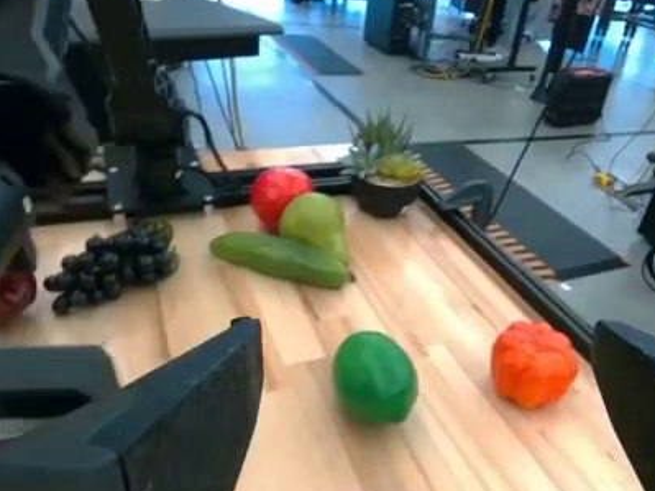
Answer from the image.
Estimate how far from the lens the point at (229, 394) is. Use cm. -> 8.8 centimeters
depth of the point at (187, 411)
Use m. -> 0.074 meters
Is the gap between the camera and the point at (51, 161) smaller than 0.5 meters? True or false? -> true
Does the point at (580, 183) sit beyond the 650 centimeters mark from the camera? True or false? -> false
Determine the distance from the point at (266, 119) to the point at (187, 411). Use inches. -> 142.1 inches
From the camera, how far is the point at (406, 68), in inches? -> 197.2 inches
